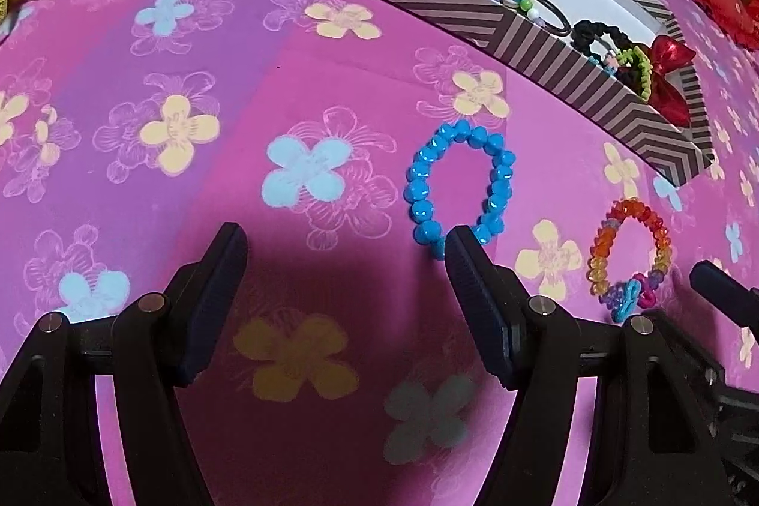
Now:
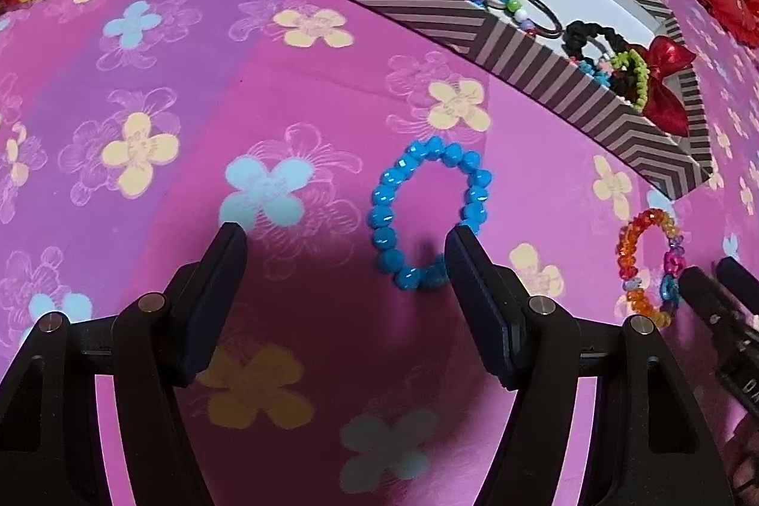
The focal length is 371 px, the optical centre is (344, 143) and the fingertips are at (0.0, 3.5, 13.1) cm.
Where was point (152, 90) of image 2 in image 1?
[190, 74]
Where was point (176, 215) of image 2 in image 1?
[218, 192]
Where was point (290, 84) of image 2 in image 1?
[325, 71]
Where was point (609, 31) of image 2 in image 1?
[614, 30]
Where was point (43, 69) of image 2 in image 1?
[73, 54]
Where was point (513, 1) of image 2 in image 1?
[525, 1]
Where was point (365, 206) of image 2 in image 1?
[402, 182]
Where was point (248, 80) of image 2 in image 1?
[285, 66]
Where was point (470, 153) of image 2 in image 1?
[494, 135]
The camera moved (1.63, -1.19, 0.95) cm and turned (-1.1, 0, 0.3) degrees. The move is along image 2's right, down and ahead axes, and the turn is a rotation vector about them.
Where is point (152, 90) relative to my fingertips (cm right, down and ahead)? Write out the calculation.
In image 1: (190, 74)
Lens distortion: too large to triangulate
Depth ~ 16.7 cm
Right of the camera ~ -9.6 cm
Down from the camera ~ -2.6 cm
From the fingertips = (right, down, depth) - fingertips = (-9.6, -2.6, 16.7) - (0.0, 3.5, 13.1) = (-9.6, -6.1, 3.6) cm
Between the fingers? no
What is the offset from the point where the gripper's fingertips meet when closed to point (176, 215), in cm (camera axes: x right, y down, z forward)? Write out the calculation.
In image 1: (218, 192)
Lens distortion: too large to triangulate
Depth ~ 13.8 cm
Right of the camera ~ -6.8 cm
Down from the camera ~ 2.9 cm
From the fingertips = (right, down, depth) - fingertips = (-6.8, 2.9, 13.8) - (0.0, 3.5, 13.1) = (-6.8, -0.6, 0.7) cm
Between the fingers? no
